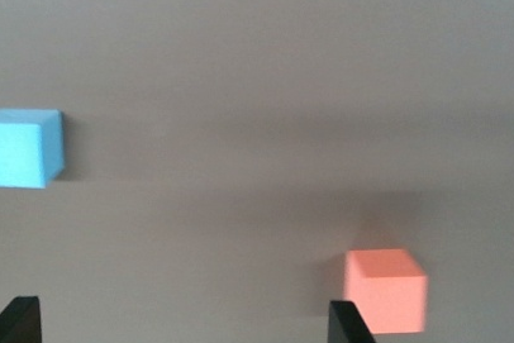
Distance from the fingertips to the orange block @ (385, 290): 37.0 cm.
The side of the gripper that the blue block @ (15, 148) is on is the left.
The camera is separated from the blue block @ (15, 148) by 43.2 cm.
Relative to where the jaws point in the wrist view, the blue block @ (15, 148) is 1.3 cm up.
